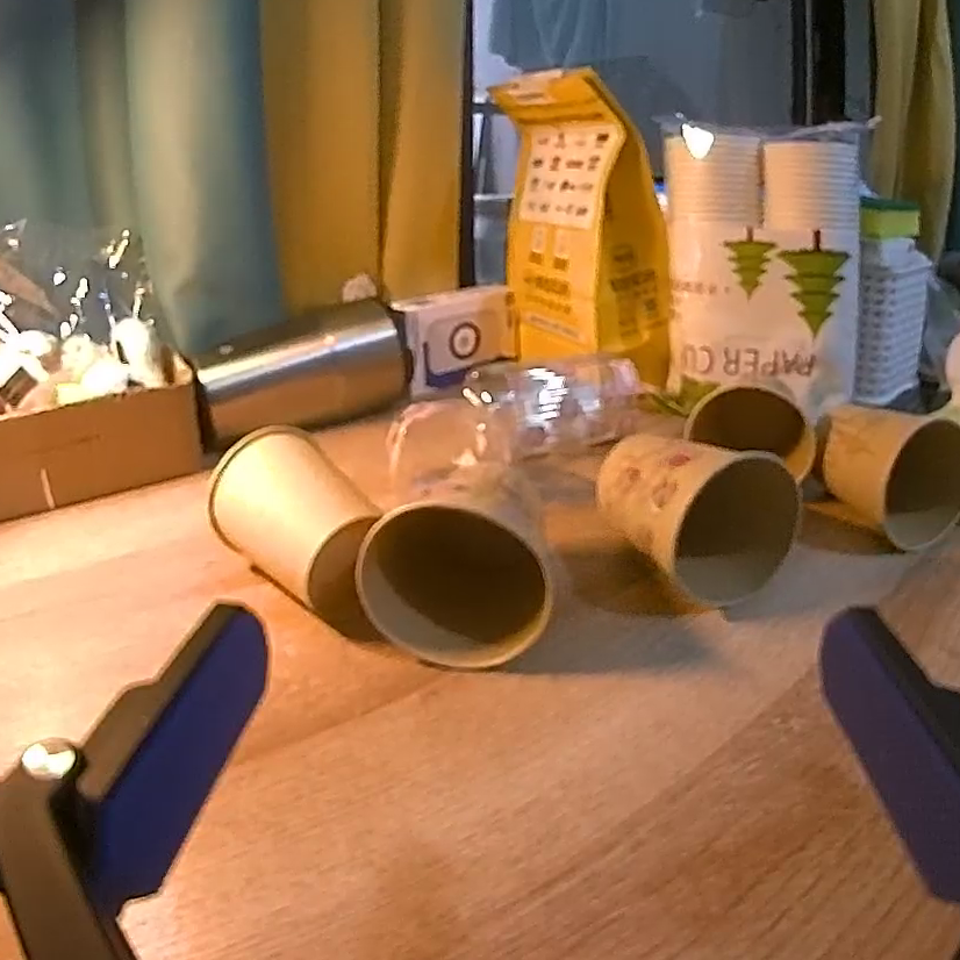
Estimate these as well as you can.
Q1. Is the beige paper cup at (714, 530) neither right of the centre nor in the exact middle of the photo? Format: JSON
A1. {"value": "no"}

Q2. To reach the beige paper cup from the image centre, should the gripper move towards or away from the image's left edge? Format: JSON
A2. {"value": "away from"}

